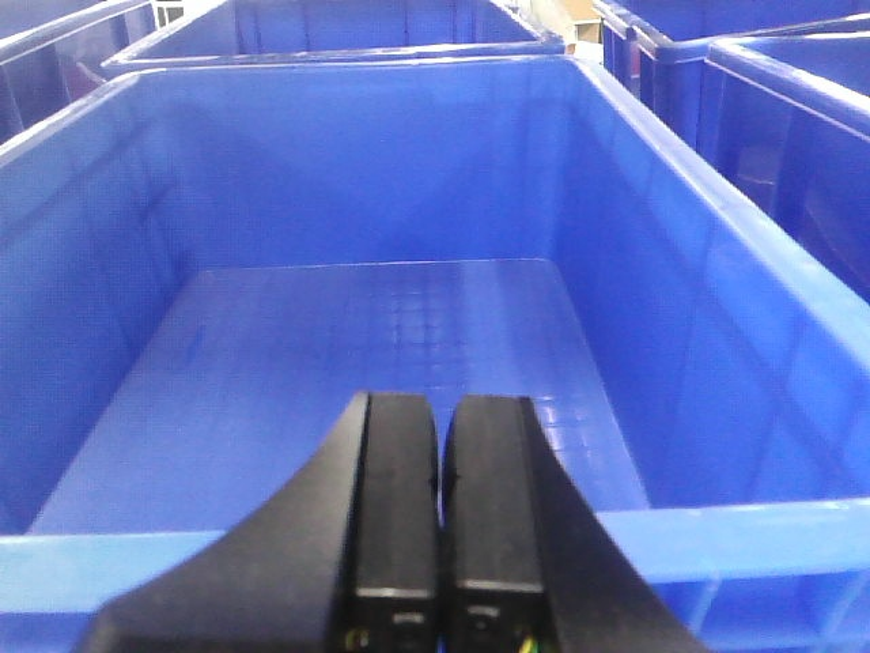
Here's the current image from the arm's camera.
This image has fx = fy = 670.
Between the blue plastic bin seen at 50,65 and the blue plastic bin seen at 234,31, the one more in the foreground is the blue plastic bin seen at 50,65.
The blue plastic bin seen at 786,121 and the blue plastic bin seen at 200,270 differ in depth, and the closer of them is the blue plastic bin seen at 786,121.
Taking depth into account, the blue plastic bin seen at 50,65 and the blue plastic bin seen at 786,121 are 64 centimeters apart.
